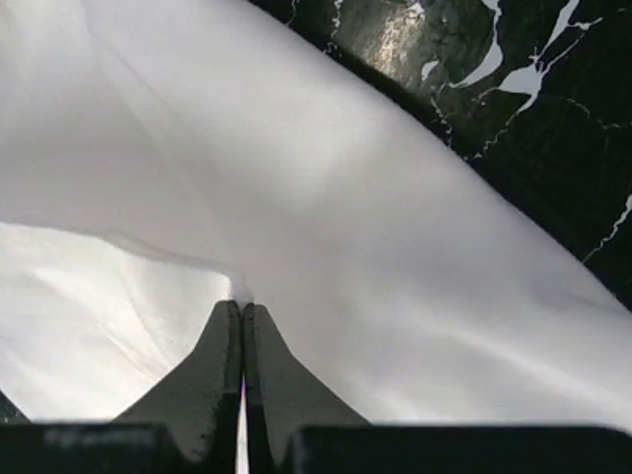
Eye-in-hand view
Can you tell how far point (x=559, y=236) is from the camera? Tell me briefly.
=> Point (x=559, y=236) lies at roughly 16.6cm from the camera.
Camera-to-point (x=55, y=412) range? Tell me briefly.
=> From the viewpoint of this photo, point (x=55, y=412) is 28.3cm away.
Check which of point (x=43, y=13) and point (x=253, y=101) is farther from the camera. Tell me briefly.
=> From the camera's viewpoint, the farther of point (x=43, y=13) and point (x=253, y=101) is point (x=43, y=13).
Say the depth of point (x=157, y=14). Tell me briefly.
=> Along the camera's viewing axis, point (x=157, y=14) is 18.2cm out.
i need the depth for point (x=279, y=85)
Tell me briefly.
=> The camera is separated from point (x=279, y=85) by 17.4cm.
What's the distance to point (x=242, y=333) from the camera position? Tell me briefly.
=> Point (x=242, y=333) lies at roughly 12.1cm from the camera.
Calculate the distance from point (x=157, y=14) to point (x=253, y=101). Tell me briefly.
=> A string stretched from point (x=157, y=14) to point (x=253, y=101) would measure 4.1cm.
